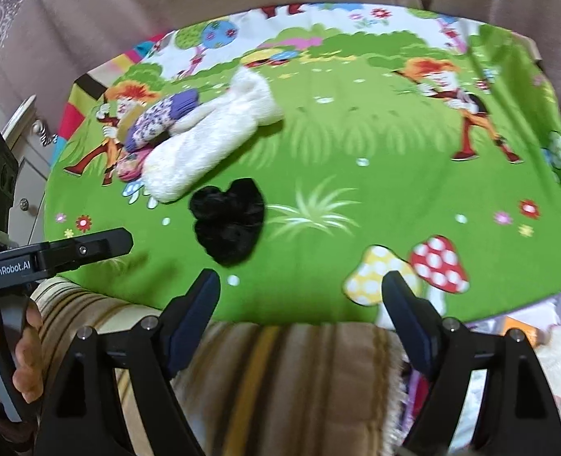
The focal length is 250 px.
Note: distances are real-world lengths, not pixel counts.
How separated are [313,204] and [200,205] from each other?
0.351ft

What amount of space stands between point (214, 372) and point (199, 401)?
2.4 centimetres

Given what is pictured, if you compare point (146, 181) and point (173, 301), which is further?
point (146, 181)

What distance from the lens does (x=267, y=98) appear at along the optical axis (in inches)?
9.93

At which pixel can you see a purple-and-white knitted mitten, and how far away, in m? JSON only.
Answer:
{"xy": [160, 119], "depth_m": 0.290}

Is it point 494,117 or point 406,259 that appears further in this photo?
point 494,117

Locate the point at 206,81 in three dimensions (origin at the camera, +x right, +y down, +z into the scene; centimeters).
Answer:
(-14.8, -27.4, 40.9)

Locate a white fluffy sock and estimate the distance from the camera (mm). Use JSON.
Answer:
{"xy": [207, 141], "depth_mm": 263}

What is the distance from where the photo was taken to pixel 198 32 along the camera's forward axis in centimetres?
47.3

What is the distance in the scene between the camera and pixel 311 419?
113mm

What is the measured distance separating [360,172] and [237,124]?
0.473 feet

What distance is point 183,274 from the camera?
23.9 centimetres

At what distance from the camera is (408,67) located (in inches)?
12.65

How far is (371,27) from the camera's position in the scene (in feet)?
1.261

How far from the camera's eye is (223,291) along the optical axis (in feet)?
0.733

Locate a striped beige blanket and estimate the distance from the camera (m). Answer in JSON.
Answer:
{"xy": [297, 378], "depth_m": 0.135}

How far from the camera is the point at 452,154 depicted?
9.11 inches

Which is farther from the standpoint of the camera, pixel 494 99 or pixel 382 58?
pixel 382 58

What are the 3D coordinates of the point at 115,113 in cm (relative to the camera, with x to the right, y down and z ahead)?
(-33.7, -21.6, 38.7)

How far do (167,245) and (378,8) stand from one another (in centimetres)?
63.0
